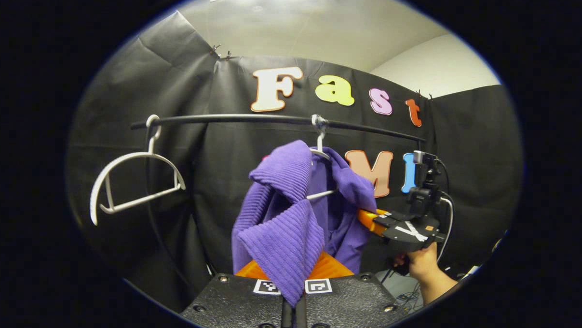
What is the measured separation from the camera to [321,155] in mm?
330

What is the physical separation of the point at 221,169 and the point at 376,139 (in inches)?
31.28

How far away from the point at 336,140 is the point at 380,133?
12.98 inches

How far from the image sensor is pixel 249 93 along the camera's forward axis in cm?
69.0

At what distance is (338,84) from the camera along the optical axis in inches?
29.32

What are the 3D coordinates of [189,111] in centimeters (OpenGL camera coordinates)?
(-42.2, 24.9, -50.7)

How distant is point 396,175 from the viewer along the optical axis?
735 millimetres

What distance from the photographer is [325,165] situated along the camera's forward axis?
0.348 m

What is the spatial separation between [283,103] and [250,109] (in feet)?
0.541

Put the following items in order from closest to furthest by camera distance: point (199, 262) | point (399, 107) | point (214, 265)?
point (199, 262) < point (214, 265) < point (399, 107)

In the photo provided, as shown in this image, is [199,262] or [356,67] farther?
[356,67]

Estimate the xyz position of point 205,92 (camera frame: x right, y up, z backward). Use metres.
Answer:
(-0.421, 0.399, -0.601)

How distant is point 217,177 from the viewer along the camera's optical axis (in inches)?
24.50

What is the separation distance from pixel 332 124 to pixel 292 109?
43.2cm

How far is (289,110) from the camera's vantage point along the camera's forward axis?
0.699 meters

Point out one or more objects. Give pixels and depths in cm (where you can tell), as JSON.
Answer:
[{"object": "black rail", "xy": [256, 118], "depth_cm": 27.7}, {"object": "empty white hanger", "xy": [129, 184]}, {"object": "purple ribbed sweater", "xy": [294, 218]}]

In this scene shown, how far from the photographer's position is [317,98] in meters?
0.721

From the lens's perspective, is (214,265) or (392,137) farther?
(392,137)
